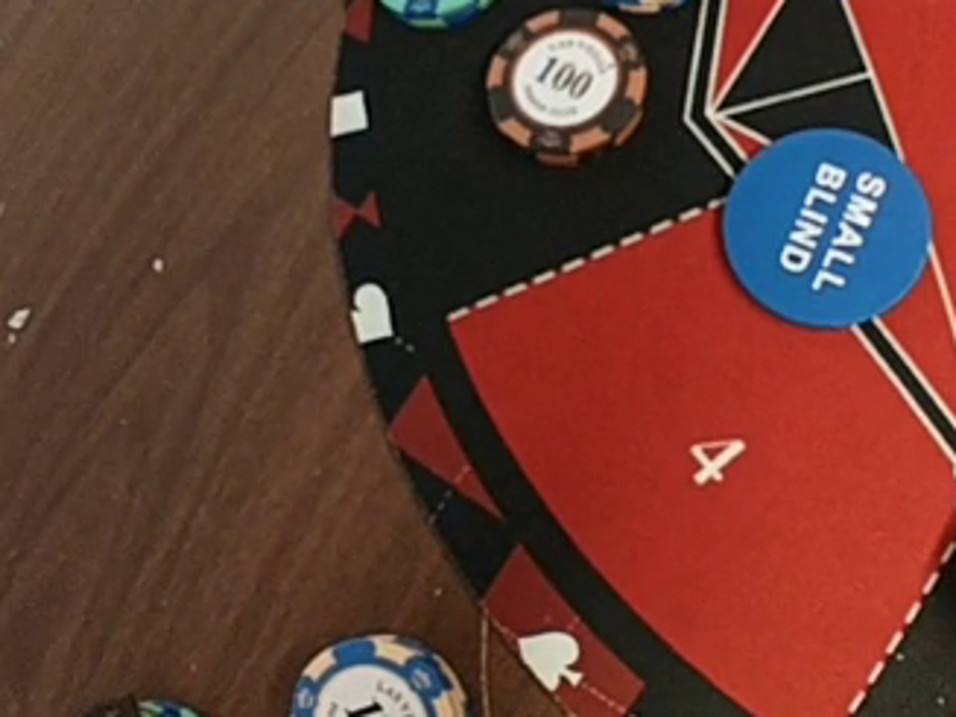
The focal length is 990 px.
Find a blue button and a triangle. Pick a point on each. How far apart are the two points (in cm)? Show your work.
Blue button: pixel (828, 226), depth ≈ 22.2 cm
Triangle: pixel (808, 42), depth ≈ 24.1 cm
Difference across the image ≈ 4.8 cm
Depth difference = 24.1 - 22.2 = 1.9 cm
Distance = sqrt(difference across the image^2 + depth difference^2) = sqrt(4.8^2 + 1.9^2) = 5.2 cm
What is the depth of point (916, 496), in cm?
20.4
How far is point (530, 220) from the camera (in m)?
0.243
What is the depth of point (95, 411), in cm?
25.9
